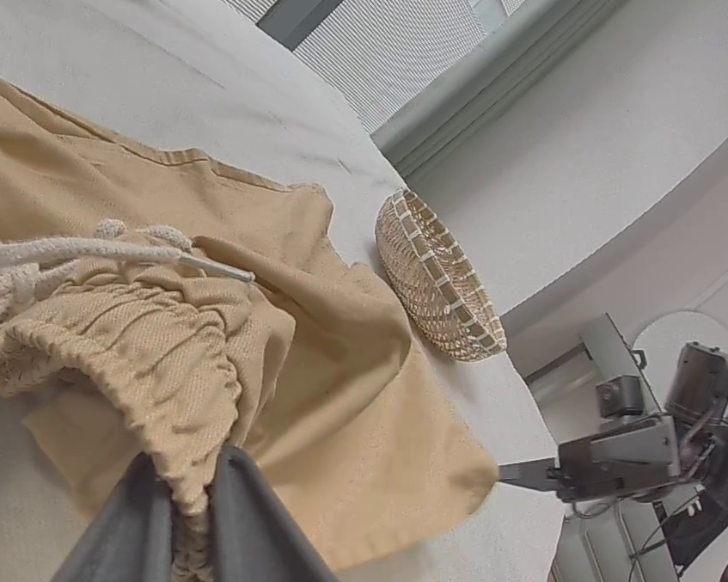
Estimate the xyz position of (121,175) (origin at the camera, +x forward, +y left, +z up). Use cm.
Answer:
(25.6, 15.6, 7.5)

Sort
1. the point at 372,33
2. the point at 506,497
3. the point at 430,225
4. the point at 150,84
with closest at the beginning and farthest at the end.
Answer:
the point at 150,84
the point at 506,497
the point at 430,225
the point at 372,33

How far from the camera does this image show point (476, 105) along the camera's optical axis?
1979 mm

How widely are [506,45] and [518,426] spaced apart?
155.5 cm

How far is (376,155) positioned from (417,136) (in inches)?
29.40

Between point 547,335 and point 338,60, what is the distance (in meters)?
1.796

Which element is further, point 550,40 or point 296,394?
point 550,40

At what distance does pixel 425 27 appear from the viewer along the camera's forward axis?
63.12 inches

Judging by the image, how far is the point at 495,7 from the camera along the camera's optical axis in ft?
5.564

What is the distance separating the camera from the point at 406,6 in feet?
4.844

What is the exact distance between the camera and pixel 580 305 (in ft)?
8.050

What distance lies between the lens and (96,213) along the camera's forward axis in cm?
16.8

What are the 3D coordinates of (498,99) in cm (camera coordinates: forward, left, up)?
(196.9, -64.8, 81.7)

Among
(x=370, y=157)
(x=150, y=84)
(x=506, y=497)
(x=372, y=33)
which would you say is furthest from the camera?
(x=372, y=33)

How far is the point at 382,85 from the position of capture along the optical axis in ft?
5.759

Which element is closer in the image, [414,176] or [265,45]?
[265,45]

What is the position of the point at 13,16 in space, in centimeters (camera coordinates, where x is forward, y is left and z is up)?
(23.2, 26.3, 22.1)

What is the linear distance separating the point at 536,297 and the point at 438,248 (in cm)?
152.4

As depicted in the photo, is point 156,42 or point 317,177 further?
point 317,177

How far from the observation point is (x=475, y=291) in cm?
79.8

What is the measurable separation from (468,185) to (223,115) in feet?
6.126

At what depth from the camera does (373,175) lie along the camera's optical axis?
3.326 feet

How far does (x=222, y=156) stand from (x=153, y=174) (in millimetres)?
135
